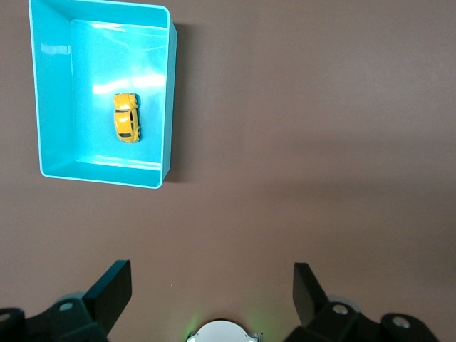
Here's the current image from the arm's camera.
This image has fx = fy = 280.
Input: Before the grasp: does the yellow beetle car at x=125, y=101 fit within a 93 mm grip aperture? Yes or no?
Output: Yes
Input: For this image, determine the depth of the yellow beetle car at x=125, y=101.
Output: 57.0 cm
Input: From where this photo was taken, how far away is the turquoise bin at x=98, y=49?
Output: 56.9 cm
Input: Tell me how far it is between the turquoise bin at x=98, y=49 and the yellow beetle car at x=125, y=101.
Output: 12.2 cm
